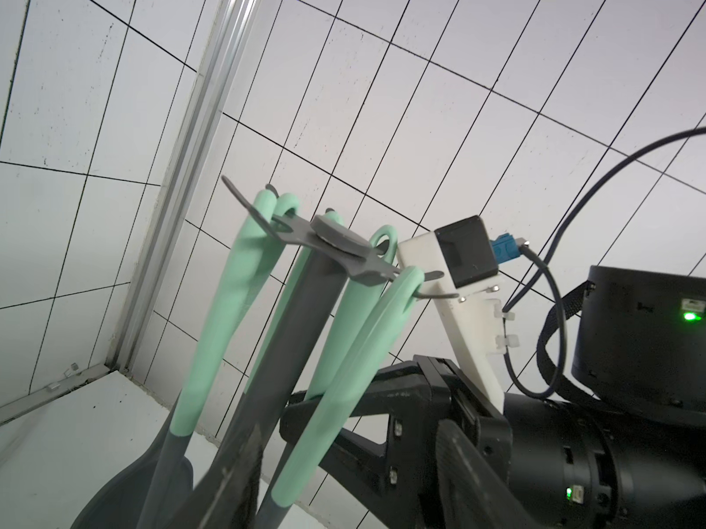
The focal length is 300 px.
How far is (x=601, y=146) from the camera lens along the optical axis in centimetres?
34.6

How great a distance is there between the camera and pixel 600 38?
33.2cm

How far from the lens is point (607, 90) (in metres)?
0.337

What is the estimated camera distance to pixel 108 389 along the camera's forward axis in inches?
17.10

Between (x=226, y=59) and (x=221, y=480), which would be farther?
(x=226, y=59)

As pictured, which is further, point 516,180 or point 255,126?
point 255,126

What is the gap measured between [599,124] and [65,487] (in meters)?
0.709

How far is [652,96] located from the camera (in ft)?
1.083

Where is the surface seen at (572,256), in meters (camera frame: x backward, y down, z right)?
(-0.366, -0.009, 0.265)

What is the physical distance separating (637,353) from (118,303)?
0.629 m

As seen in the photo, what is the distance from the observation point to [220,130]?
43.0 cm

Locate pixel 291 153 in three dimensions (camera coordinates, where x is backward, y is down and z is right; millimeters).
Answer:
(-417, -146, -87)

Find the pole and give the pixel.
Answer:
[296,321]

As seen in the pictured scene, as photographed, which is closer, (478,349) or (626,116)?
(478,349)

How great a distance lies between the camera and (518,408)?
0.503ft

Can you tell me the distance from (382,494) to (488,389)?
69mm

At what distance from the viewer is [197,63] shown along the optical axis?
40.7 cm

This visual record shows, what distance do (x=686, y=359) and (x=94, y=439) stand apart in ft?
1.836
